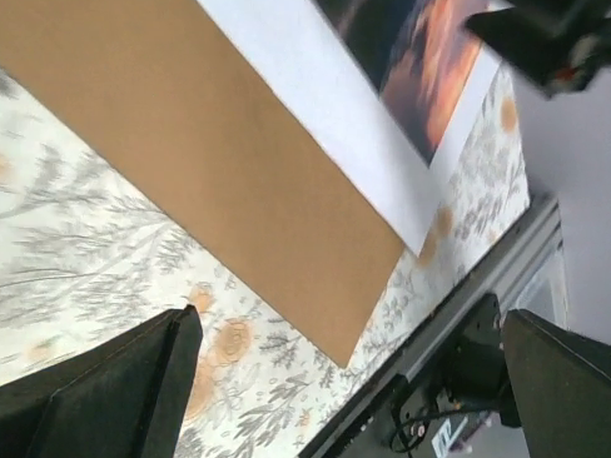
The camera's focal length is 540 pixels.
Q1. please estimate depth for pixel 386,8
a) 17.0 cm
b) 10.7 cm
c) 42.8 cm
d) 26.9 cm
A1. c)

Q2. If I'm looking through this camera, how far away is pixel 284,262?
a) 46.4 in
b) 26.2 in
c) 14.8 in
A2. c)

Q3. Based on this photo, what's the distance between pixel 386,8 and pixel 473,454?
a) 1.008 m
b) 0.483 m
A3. b)

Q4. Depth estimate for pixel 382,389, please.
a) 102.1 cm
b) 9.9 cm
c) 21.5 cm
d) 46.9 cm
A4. d)

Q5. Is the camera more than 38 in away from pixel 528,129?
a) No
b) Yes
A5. a)

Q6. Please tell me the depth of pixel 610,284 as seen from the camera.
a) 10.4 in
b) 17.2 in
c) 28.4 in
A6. c)

